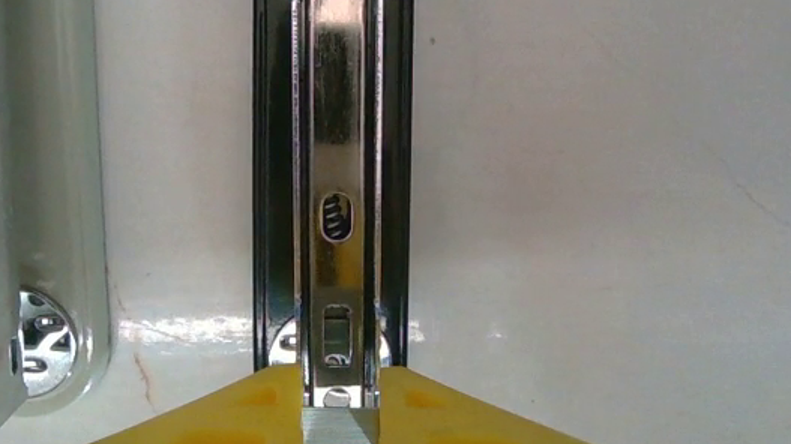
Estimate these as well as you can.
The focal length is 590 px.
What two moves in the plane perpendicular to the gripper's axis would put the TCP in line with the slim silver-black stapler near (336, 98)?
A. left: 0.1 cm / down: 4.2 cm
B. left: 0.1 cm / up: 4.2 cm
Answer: B
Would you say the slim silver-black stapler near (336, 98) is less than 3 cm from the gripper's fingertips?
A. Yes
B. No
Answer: B
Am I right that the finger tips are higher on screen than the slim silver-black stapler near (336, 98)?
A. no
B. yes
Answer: A
